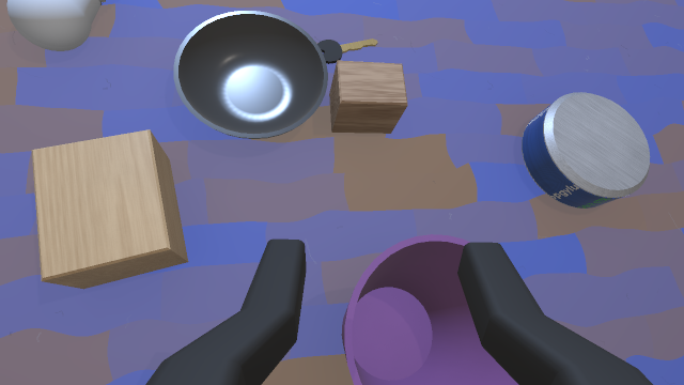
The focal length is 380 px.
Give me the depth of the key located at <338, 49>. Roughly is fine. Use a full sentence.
The key located at <338, 49> sits 30 centimetres from the camera.
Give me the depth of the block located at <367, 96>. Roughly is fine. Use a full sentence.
The block located at <367, 96> sits 24 centimetres from the camera.
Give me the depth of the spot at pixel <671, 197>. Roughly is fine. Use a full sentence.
The spot at pixel <671, 197> sits 31 centimetres from the camera.
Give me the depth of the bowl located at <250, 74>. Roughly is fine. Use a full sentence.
The bowl located at <250, 74> sits 28 centimetres from the camera.
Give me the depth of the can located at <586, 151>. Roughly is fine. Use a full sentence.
The can located at <586, 151> sits 27 centimetres from the camera.
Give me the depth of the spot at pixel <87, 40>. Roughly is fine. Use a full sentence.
The spot at pixel <87, 40> sits 27 centimetres from the camera.
